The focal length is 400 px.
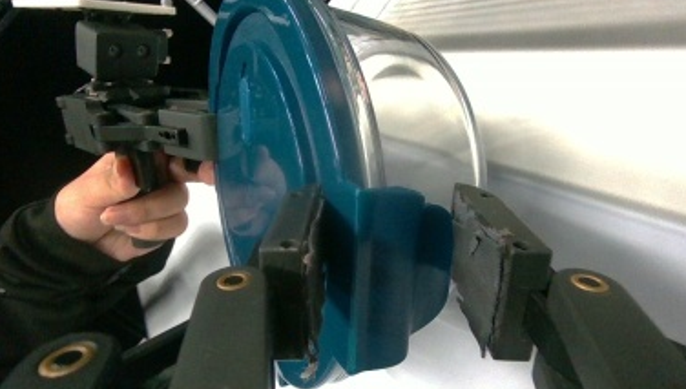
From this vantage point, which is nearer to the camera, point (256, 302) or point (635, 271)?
point (256, 302)

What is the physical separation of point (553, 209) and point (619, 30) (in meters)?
0.10

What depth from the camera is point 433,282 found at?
0.10 m

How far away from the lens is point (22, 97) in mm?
909

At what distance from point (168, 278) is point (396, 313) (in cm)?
40.0

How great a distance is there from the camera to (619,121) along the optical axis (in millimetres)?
176

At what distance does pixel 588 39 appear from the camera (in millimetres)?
213

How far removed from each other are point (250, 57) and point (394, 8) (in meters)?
0.30

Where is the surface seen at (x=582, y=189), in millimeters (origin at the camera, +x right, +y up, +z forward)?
(107, 2, 175)

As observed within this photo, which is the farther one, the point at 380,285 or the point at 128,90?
the point at 128,90

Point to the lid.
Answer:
(272, 117)

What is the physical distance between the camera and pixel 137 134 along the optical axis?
212 mm

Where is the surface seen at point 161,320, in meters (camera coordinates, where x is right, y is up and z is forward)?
(-0.177, -0.123, 0.387)

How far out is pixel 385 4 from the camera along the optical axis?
424 mm

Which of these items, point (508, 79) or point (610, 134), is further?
point (508, 79)

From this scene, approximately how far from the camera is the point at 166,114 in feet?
0.67

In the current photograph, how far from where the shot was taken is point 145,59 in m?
0.26
